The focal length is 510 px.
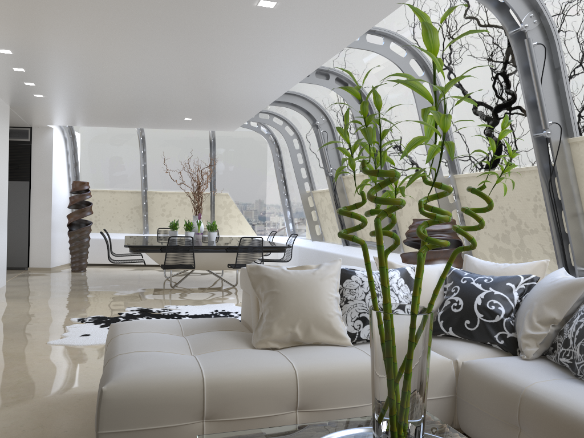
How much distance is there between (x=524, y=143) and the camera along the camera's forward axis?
4732 millimetres

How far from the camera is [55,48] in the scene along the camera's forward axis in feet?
17.2

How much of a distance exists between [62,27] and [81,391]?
3.23 meters

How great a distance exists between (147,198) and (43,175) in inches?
88.2

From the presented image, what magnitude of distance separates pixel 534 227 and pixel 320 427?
3.70 meters

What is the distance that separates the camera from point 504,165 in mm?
5058

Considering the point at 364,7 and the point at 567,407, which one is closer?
the point at 567,407

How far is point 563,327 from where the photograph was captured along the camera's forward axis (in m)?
2.64

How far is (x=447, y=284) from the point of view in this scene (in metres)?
3.33

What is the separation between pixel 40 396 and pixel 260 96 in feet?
16.1

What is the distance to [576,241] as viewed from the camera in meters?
4.27

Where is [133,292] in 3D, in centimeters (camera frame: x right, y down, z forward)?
(-243, 112, 775)

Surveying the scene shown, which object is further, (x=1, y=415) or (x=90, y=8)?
(x=90, y=8)

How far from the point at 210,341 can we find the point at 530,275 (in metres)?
2.00

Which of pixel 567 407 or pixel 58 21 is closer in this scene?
pixel 567 407

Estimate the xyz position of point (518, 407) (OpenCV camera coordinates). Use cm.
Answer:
(105, 87, 234)

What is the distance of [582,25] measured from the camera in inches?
153

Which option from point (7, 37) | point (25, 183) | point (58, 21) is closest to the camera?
point (58, 21)

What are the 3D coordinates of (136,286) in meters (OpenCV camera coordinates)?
(-2.59, 1.12, 8.42)

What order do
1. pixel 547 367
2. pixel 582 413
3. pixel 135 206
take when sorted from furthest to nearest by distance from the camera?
pixel 135 206, pixel 547 367, pixel 582 413

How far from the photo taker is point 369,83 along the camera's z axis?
22.3 feet

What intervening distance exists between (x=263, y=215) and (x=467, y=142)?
705cm

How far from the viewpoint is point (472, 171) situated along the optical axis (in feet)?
18.2
